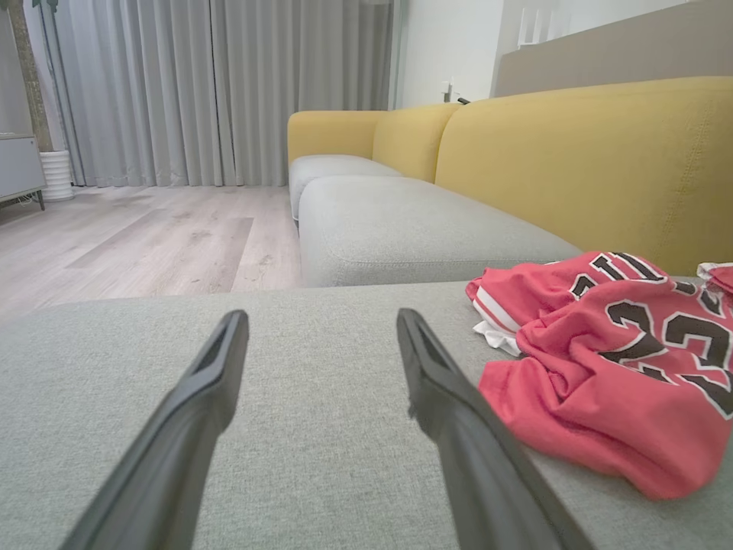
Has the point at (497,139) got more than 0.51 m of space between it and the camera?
yes
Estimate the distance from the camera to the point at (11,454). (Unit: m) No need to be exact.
0.2 m
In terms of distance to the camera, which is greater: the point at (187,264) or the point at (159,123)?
the point at (159,123)
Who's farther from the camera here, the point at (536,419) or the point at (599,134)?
the point at (599,134)
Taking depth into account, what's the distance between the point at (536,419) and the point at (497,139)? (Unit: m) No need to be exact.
1.2 m
